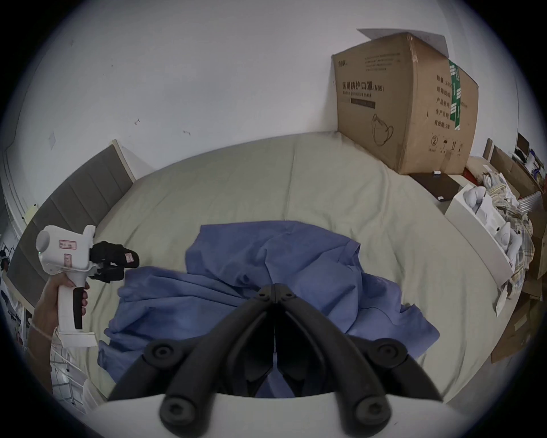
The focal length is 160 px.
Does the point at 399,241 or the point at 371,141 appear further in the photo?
the point at 371,141

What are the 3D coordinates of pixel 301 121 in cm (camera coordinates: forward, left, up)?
(84.6, -16.6, 58.5)

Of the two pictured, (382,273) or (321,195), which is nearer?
(382,273)

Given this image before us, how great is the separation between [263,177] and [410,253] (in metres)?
0.449

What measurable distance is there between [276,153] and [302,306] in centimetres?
66.3

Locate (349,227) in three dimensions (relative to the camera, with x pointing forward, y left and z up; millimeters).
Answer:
(306, -153, -16)

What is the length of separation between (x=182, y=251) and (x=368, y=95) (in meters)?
0.843

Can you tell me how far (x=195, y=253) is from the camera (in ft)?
1.004

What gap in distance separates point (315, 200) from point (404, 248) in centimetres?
22.9

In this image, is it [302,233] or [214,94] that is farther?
[214,94]

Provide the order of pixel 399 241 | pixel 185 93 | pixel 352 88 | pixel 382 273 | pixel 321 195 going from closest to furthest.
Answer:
1. pixel 382 273
2. pixel 399 241
3. pixel 321 195
4. pixel 352 88
5. pixel 185 93

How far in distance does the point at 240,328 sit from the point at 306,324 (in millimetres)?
30

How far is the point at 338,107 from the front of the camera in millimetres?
758

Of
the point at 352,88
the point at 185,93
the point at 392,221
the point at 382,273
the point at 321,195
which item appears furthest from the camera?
the point at 185,93

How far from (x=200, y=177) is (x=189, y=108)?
0.530m

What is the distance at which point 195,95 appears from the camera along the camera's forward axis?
67.7 cm

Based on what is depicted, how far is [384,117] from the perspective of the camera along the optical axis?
427mm

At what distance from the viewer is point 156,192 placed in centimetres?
60.9

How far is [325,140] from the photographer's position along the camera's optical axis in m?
0.725

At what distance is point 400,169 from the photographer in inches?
16.91

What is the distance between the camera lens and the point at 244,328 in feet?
0.203

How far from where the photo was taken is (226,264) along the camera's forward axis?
0.271 meters

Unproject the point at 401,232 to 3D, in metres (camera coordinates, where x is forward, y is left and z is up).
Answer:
(0.271, -0.270, -0.028)
